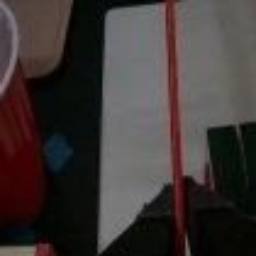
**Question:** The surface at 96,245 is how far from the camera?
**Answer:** 29.6 centimeters.

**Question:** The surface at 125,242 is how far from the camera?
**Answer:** 9.6 centimeters.

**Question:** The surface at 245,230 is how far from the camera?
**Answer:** 9.4 centimeters.

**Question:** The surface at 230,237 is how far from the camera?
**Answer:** 9.1 centimeters.

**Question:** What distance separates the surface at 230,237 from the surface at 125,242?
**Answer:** 2.7 centimeters.

